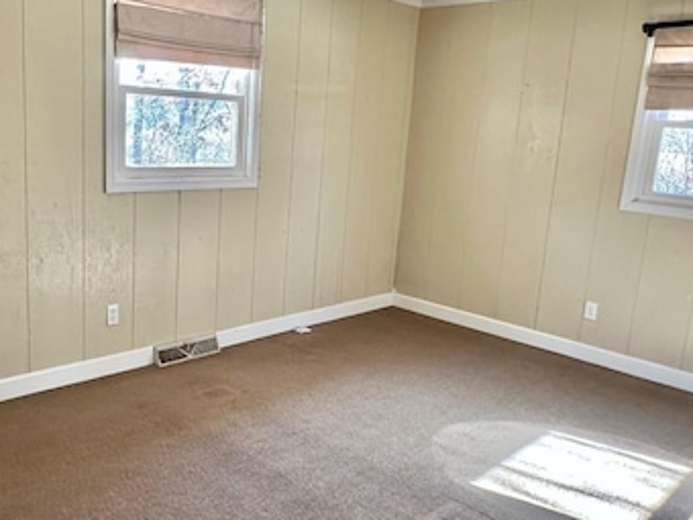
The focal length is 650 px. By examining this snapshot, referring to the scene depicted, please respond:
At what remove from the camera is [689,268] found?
402 centimetres

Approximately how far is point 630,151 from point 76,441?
352 centimetres

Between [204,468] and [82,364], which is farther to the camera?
[82,364]

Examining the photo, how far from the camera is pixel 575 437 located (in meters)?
3.32

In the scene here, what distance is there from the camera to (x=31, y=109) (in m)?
2.93

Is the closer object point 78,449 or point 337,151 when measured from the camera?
point 78,449

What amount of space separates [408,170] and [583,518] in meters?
3.10

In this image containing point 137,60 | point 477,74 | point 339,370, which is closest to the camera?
point 137,60

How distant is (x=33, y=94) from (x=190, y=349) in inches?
67.7

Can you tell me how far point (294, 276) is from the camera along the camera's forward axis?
4532mm

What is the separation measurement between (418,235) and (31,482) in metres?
3.45

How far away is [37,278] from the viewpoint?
310 cm

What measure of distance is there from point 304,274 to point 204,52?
1.73 metres

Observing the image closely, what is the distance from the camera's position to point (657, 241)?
4.11 metres

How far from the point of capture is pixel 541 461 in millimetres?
3042

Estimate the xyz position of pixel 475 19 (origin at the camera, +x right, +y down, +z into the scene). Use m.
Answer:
(0.89, -1.71, 4.70)

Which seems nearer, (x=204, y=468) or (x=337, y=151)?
(x=204, y=468)

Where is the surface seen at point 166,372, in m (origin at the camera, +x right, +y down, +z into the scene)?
(-1.05, 0.64, 3.63)

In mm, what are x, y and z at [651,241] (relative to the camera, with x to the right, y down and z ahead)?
(1790, -116, 4133)

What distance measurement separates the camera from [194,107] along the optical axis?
3.64 metres

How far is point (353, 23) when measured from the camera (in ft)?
14.7

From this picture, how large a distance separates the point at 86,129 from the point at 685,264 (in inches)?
136

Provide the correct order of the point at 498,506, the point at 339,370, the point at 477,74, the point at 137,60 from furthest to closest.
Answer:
the point at 477,74
the point at 339,370
the point at 137,60
the point at 498,506
